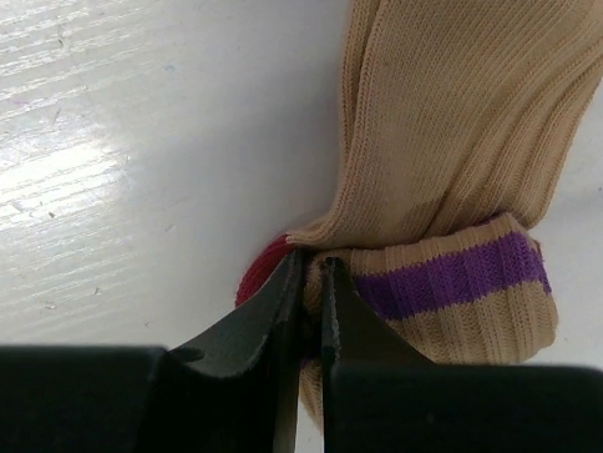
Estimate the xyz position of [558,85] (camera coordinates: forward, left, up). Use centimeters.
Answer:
(13.5, -7.5, 4.1)

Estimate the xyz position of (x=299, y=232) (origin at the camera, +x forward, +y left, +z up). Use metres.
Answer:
(0.152, 0.000, -0.002)

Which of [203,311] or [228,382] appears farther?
[203,311]

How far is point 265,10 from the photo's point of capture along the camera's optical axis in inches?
4.97

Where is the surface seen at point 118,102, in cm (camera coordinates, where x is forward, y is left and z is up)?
(13.1, 4.8, 3.3)

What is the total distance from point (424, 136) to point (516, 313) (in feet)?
0.185

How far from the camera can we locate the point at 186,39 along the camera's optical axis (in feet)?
0.414

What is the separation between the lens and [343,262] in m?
0.146

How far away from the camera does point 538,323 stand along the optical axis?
0.435 ft

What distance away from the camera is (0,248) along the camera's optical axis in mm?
144

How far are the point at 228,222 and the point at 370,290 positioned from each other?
0.049m

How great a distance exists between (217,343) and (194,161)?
0.072 metres

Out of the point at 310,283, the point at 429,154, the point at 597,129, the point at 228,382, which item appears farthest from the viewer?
the point at 597,129

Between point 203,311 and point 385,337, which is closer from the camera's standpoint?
point 385,337

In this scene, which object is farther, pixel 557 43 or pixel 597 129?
pixel 597 129

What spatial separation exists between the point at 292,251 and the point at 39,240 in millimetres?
73

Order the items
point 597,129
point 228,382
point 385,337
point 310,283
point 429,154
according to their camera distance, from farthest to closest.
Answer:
point 597,129, point 429,154, point 310,283, point 385,337, point 228,382

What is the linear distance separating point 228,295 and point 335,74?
0.080m

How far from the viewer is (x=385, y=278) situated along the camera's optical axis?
14.0 centimetres

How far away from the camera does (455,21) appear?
124 mm

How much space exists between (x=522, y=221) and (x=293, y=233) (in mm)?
77

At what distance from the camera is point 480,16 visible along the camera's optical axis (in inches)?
4.85

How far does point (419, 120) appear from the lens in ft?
0.453
